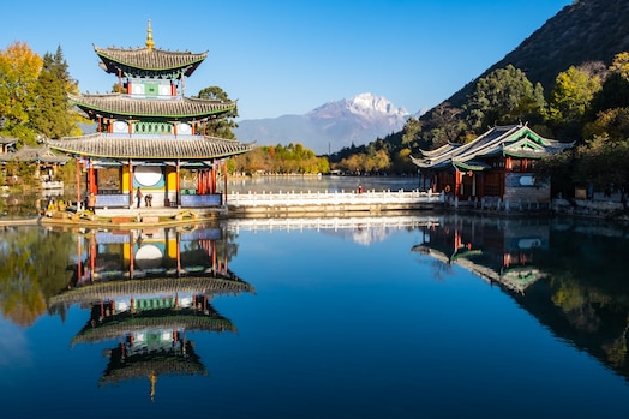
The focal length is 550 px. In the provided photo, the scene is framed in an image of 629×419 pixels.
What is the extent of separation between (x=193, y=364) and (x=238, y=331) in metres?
1.95

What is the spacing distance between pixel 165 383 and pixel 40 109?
59171 millimetres

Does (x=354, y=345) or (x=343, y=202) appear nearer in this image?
(x=354, y=345)

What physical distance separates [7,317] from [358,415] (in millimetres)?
8925

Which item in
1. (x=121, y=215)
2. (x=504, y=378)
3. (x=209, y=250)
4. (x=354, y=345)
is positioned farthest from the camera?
(x=121, y=215)

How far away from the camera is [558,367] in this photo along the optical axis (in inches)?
375

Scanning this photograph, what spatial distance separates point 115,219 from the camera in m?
28.5

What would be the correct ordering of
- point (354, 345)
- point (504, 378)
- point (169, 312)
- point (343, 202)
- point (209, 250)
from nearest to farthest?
point (504, 378) → point (354, 345) → point (169, 312) → point (209, 250) → point (343, 202)

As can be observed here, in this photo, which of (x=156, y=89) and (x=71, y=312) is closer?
(x=71, y=312)

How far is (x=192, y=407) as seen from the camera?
807 centimetres

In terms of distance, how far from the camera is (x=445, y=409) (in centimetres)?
791

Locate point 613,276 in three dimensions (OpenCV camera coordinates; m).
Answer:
(9.26, 2.08, 16.82)

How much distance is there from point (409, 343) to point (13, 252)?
52.5 ft

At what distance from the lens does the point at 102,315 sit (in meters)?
12.8

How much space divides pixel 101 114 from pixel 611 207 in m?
30.1

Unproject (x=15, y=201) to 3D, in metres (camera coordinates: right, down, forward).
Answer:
(-22.44, -0.65, 41.52)

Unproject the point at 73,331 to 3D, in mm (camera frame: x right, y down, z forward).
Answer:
(-5040, 2561, 11651)

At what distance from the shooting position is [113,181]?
209 ft

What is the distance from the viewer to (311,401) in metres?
8.21

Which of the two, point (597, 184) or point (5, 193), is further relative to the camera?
point (5, 193)

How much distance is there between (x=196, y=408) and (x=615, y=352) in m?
7.72

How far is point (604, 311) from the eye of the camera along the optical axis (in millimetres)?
12958

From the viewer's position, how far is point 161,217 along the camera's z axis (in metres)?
29.5
